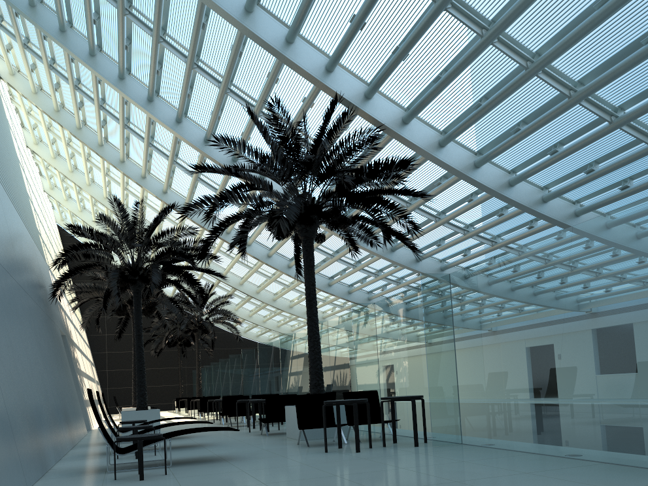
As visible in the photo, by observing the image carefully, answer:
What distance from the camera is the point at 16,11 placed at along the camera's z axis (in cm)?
1716

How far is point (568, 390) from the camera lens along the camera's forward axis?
643 cm

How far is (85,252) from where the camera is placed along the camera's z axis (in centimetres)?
1557

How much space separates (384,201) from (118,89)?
926 cm

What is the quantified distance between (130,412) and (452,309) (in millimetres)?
9872

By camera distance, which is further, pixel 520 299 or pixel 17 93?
pixel 17 93

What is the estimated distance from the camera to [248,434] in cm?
1259

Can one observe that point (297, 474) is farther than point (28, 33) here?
No

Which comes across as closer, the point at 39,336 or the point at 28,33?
the point at 39,336

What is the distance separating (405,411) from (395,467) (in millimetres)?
3841

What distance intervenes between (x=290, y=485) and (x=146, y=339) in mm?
36024

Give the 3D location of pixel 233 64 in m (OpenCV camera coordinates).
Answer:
(-2.06, -3.99, 13.94)

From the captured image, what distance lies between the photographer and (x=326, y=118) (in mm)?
11915

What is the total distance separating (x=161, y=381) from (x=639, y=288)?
37.2 m

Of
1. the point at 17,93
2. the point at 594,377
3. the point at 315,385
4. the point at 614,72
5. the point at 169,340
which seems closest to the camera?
the point at 594,377

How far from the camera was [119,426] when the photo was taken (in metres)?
20.0

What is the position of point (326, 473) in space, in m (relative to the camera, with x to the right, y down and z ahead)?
(0.03, 2.60, 6.13)

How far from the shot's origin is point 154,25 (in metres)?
14.3

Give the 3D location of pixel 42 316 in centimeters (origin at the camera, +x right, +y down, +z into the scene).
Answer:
(-656, 169, 1318)

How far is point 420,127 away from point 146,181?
13.5m

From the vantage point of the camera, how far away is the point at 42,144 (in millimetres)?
28056

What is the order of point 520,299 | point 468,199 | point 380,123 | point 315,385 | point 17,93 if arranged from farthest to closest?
point 17,93 > point 468,199 > point 380,123 > point 315,385 > point 520,299

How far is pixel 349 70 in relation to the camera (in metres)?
12.8
